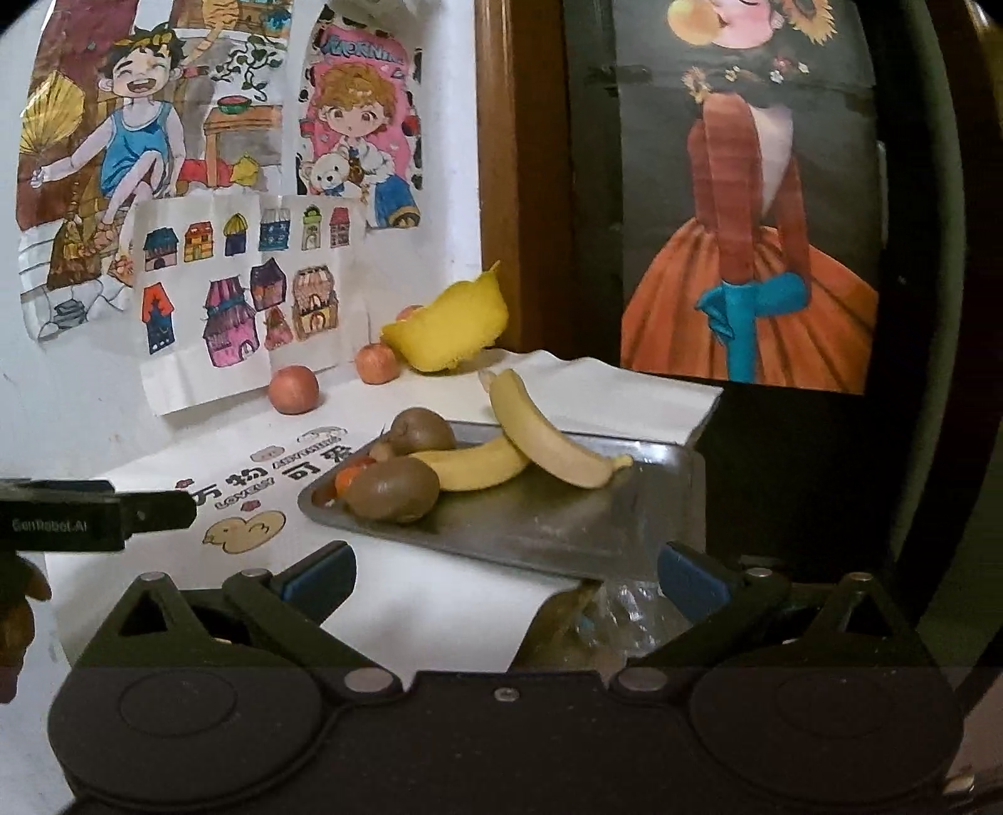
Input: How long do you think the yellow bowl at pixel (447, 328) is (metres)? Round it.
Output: I'd put the yellow bowl at pixel (447, 328) at 0.18 metres.
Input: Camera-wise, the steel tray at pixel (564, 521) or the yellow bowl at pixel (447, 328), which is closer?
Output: Should be the steel tray.
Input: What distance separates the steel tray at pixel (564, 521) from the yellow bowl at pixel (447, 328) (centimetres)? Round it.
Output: It's about 39 centimetres.
